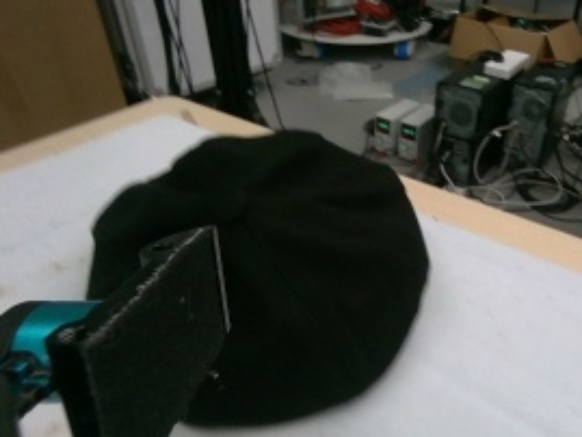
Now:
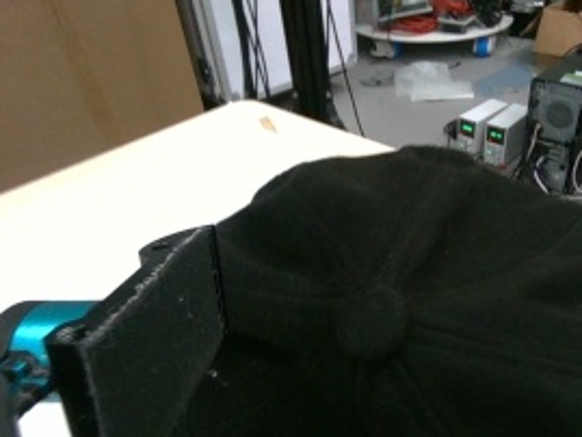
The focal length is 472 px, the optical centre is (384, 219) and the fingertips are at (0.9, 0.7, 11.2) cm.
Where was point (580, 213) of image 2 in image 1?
[378, 169]
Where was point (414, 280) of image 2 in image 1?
[258, 191]
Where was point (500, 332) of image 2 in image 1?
[297, 217]
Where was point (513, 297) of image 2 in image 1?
[308, 200]
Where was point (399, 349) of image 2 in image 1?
[242, 216]
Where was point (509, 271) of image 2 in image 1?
[312, 193]
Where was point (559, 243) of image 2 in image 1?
[351, 183]
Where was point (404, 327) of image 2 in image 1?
[244, 206]
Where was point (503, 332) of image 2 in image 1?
[298, 217]
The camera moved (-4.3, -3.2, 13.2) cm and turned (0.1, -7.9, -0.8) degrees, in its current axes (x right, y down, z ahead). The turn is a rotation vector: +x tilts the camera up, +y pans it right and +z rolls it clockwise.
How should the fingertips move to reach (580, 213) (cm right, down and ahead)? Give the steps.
In image 1: (378, 169)
Lens distortion: small
Without the rotation = (378, 169) rotated by (-0.1, 7.9, 0.8) degrees = (444, 170)
Disparity in x = 444 - 580 = -136 px
Pixels from centre = 444 - 384 = 60 px
Depth = (focal length * move right - pixels from centre * move ahead) / disparity = (472 * (-4.3) - 60 * 13.2) / (-136) = (-2029.6 - 792) / (-136) = -2821.6 / (-136) = 20.7 cm
Right of the camera = (x - centre x) * depth / focal length = (580 - 384) * 20.7 / 472 = 8.6 cm
Down from the camera = (y - centre y) * depth / focal length = (213 - 219) * 20.7 / 472 = -0.3 cm
Offset = (right, down, depth) - fingertips = (8.6, -0.3, 20.7) - (0.9, 0.7, 11.2) = (7.7, -1.0, 9.5) cm
Between the fingers? no
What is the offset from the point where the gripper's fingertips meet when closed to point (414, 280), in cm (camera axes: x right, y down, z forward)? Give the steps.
In image 1: (258, 191)
Lens distortion: small
Without the rotation = (258, 191) rotated by (-0.1, 7.9, 0.8) degrees = (326, 191)
Disparity in y = 191 - 280 = -89 px
Pixels from centre = 191 - 219 = -28 px
Depth = (focal length * move down - pixels from centre * move ahead) / disparity = (472 * (-3.2) - (-28) * 13.2) / (-89) = (-1510.4 - (-369.6)) / (-89) = -1140.8 / (-89) = 12.8 cm
Right of the camera = (x - centre x) * depth / focal length = (414 - 384) * 12.8 / 472 = 0.8 cm
Down from the camera = (y - centre y) * depth / focal length = (280 - 219) * 12.8 / 472 = 1.7 cm
Offset = (right, down, depth) - fingertips = (0.8, 1.7, 12.8) - (0.9, 0.7, 11.2) = (-0.1, 1.0, 1.6) cm
Between the fingers? maybe
